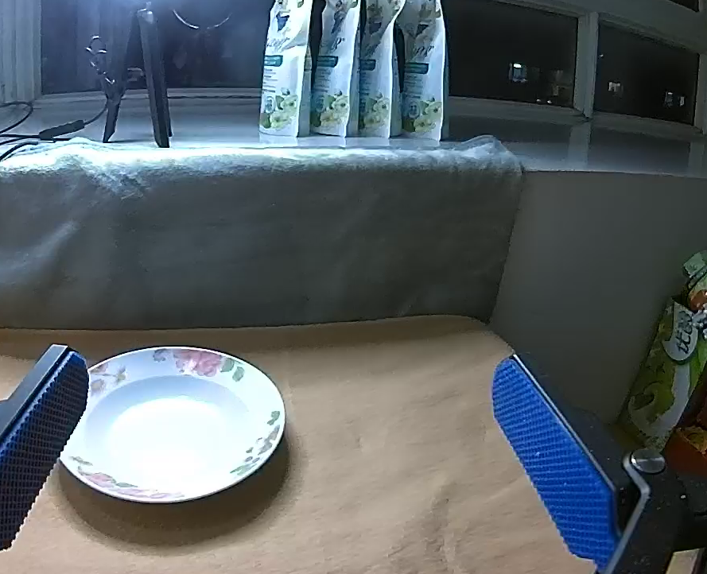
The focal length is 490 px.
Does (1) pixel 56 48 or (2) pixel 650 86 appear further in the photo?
(2) pixel 650 86

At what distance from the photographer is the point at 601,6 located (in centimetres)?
112.3

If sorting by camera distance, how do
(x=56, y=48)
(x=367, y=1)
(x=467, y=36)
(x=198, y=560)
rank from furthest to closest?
(x=467, y=36), (x=56, y=48), (x=367, y=1), (x=198, y=560)

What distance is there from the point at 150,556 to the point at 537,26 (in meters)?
1.41

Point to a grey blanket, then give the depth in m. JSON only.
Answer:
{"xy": [156, 221], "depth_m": 0.407}

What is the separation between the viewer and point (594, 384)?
0.68m

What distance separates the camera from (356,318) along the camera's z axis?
0.51 meters

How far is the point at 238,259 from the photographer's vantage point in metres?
0.45

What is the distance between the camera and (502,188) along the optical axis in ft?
1.58

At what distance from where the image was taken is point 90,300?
0.41 meters

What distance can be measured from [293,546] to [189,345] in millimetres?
235

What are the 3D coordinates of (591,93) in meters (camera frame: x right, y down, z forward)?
(0.716, -0.531, 1.236)

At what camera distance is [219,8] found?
3.228 ft

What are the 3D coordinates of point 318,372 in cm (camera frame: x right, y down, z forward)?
(-3.1, 7.9, 44.9)

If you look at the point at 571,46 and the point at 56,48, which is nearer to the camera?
the point at 56,48

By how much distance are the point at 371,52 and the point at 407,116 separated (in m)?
0.10

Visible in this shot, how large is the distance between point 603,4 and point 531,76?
1.114 ft

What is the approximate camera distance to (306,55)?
53.8 centimetres

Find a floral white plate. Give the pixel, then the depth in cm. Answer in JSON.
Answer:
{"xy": [175, 432], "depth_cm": 35.8}
